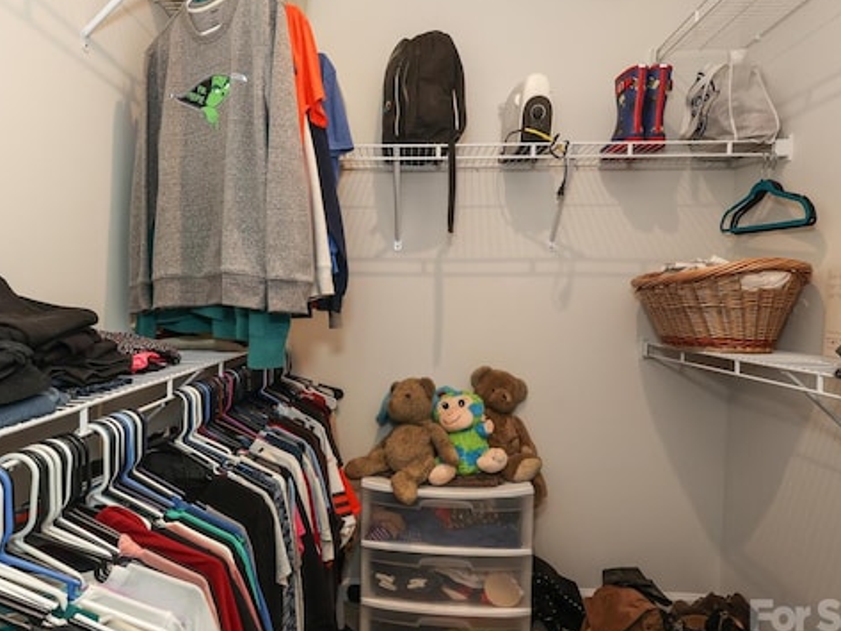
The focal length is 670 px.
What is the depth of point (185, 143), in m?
1.961
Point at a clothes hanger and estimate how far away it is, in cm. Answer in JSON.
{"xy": [18, 546], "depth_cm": 120.2}
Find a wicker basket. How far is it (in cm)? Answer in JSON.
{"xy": [720, 304], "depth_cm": 215.7}
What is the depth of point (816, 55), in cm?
227.0
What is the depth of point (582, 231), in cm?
274.9
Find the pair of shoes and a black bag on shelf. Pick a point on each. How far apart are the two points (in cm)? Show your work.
Pair of shoes: at (640, 105), depth ≈ 245.7 cm
Black bag on shelf: at (425, 102), depth ≈ 249.2 cm
Gap across the image ≈ 78.5 cm
Depth gap = 249.2 - 245.7 = 3.5 cm
Distance = √(gap across the image² + depth gap²) = √(78.5² + 3.5²) = 78.6 cm
